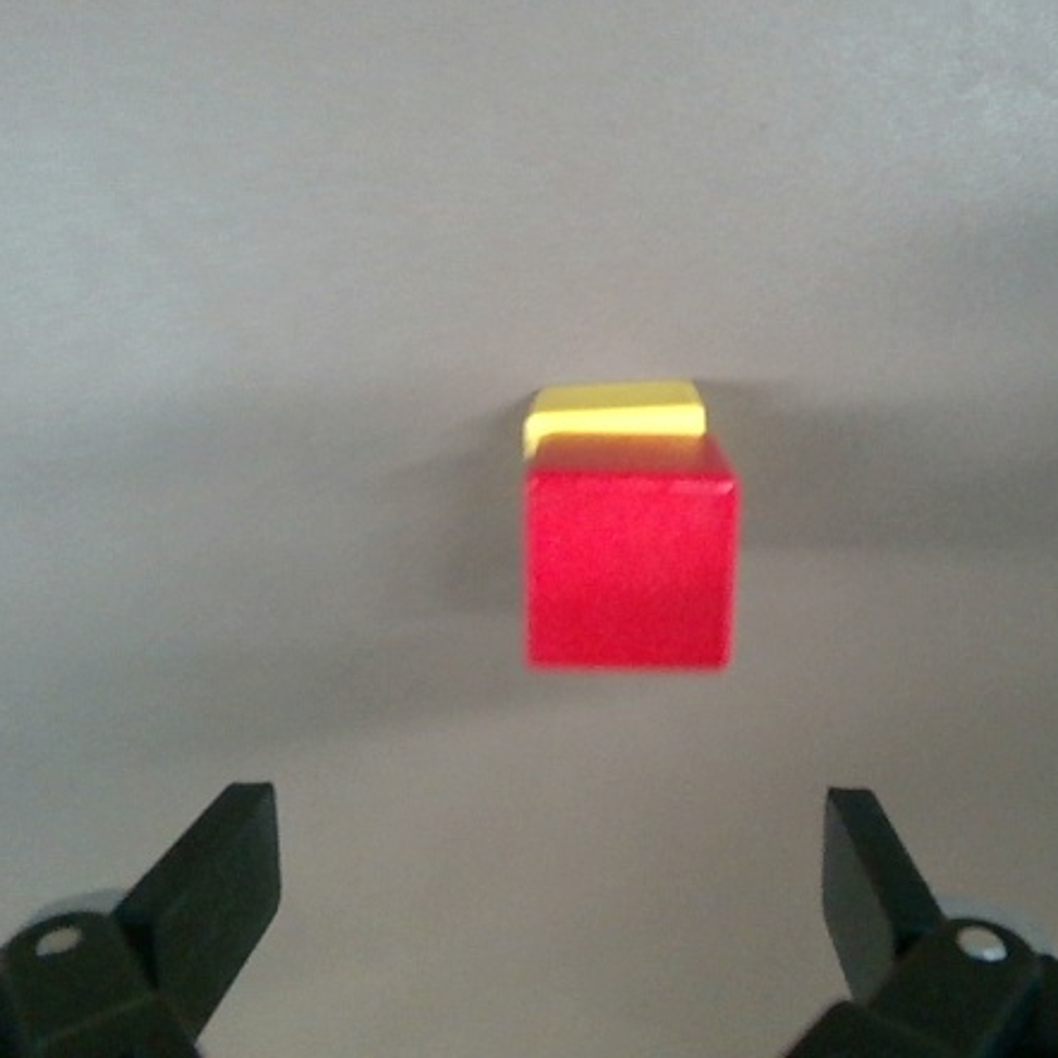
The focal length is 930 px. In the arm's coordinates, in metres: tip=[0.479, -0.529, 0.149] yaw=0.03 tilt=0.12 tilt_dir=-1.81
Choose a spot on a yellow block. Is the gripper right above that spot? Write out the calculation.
Yellow block: pixel (654, 405)
Going straight down, the gripper lands at: (595, 574)
Offset right in the image: about 0.020 m
Offset up in the image: about 0.064 m
Image right, in the arm's axes = (cos(yaw), sin(yaw)) = (cos(0.03), sin(0.03)) = (1.000, 0.030)
Image up, in the arm's axes = (-sin(yaw), cos(yaw)) = (-0.030, 1.000)
Move = offset right * image right + offset up * image up = 0.020 * (1.000, 0.030) + 0.064 * (-0.030, 1.000) = (0.018, 0.065) m
Target = tip + move = (0.479, -0.529) + (0.018, 0.065) = (0.497, -0.464) m
Length of the move = sqrt(0.018^2 + 0.065^2) = 0.067 m
Lined up (within 0.02 m)? 0.067 >= 0.02, so no
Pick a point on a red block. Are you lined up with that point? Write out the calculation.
Red block: pixel (628, 513)
Going straight down, the gripper lands at: (595, 574)
Offset right in the image: about 0.013 m
Offset up in the image: about 0.046 m
Image right, in the arm's axes = (cos(yaw), sin(yaw)) = (cos(0.03), sin(0.03)) = (1.000, 0.030)
Image up, in the arm's axes = (-sin(yaw), cos(yaw)) = (-0.030, 1.000)
Move = offset right * image right + offset up * image up = 0.013 * (1.000, 0.030) + 0.046 * (-0.030, 1.000) = (0.012, 0.046) m
Target = tip + move = (0.479, -0.529) + (0.012, 0.046) = (0.491, -0.483) m
Length of the move = sqrt(0.012^2 + 0.046^2) = 0.048 m
Lined up (within 0.02 m)? 0.048 >= 0.02, so no
